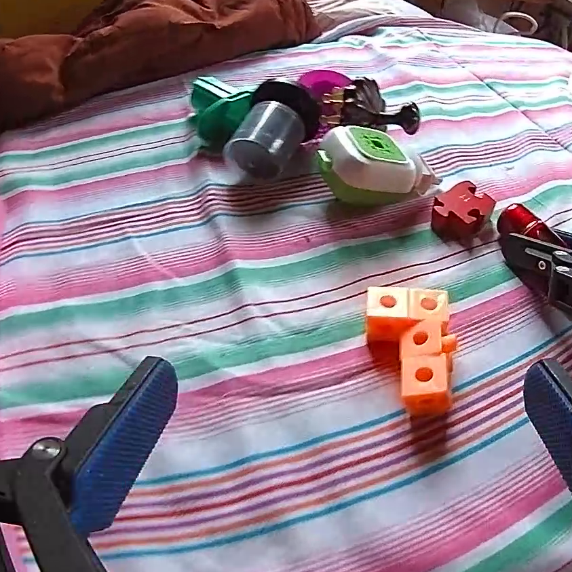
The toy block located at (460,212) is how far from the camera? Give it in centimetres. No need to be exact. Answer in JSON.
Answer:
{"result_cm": 26}
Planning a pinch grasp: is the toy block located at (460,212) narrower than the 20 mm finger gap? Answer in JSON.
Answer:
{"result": false}
